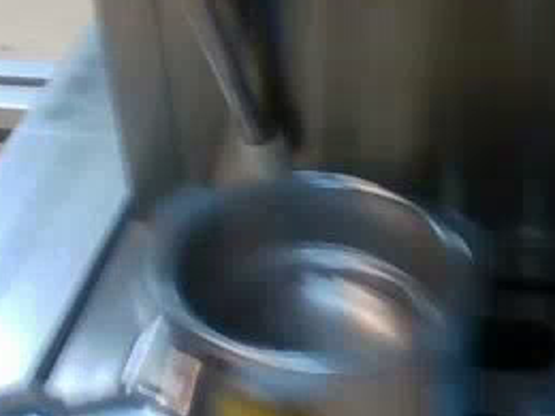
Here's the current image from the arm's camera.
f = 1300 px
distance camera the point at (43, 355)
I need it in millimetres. 369mm
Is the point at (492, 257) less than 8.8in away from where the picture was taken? No
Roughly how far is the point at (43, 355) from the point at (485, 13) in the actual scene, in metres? 0.152m
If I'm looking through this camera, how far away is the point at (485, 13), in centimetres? 33.1cm
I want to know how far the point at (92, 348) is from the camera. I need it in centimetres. 36.5cm
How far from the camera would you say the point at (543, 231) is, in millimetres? 370mm
